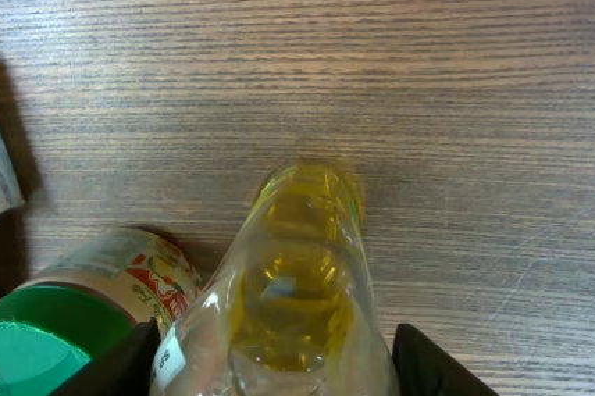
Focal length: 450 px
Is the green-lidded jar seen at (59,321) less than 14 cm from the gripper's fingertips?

yes

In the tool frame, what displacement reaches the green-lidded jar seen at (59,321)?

6.3 cm to the left; 2.1 cm down; 3.0 cm forward

